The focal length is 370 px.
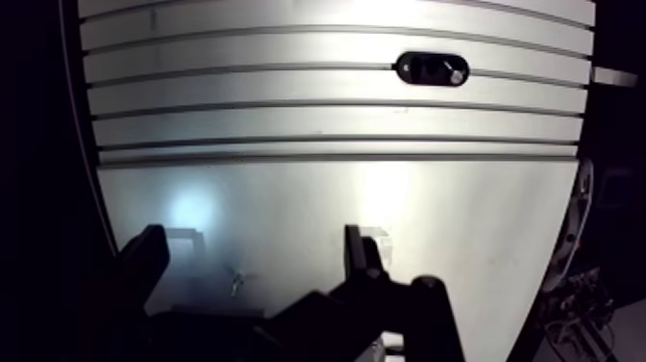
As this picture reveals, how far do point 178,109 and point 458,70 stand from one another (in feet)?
1.24

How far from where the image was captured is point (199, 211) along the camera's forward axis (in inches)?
21.04

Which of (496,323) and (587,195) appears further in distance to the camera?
(496,323)

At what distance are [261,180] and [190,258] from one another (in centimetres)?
18.7

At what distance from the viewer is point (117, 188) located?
0.51 m

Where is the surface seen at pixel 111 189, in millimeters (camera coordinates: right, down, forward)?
(-324, -3, 511)

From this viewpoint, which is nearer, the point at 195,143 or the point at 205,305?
the point at 195,143

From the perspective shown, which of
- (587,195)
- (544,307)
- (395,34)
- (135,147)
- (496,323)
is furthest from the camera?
(544,307)

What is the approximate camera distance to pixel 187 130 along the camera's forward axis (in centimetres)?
49.3

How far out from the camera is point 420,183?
0.53 m

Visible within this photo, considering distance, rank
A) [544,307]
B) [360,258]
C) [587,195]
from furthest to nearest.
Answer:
[544,307]
[587,195]
[360,258]

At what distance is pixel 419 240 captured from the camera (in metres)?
0.57

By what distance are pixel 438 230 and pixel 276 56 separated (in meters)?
0.36

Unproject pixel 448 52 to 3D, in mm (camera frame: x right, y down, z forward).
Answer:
(177, -190, 458)

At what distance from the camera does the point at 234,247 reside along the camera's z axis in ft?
1.85

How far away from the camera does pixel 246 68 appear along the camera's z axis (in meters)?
0.47

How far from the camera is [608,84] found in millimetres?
1427

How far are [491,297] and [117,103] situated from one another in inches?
28.87

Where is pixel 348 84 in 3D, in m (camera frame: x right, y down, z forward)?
(0.039, -0.142, 0.475)

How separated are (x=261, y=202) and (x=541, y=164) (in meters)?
0.45

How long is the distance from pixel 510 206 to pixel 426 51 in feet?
0.96

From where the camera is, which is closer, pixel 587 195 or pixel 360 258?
pixel 360 258

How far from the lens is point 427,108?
49.2cm
